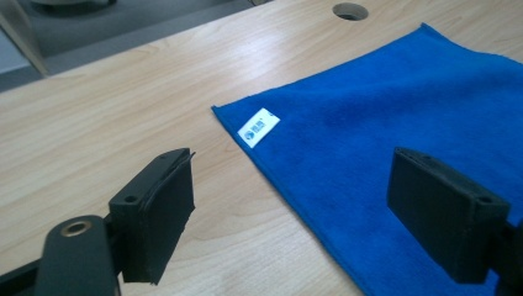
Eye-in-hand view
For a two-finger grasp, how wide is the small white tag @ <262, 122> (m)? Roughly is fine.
0.02 meters
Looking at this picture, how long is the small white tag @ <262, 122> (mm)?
34 millimeters
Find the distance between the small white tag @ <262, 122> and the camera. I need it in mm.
233 millimeters
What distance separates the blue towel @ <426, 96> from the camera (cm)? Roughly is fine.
26 centimeters
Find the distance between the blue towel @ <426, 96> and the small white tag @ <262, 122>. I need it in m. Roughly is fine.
0.16 meters
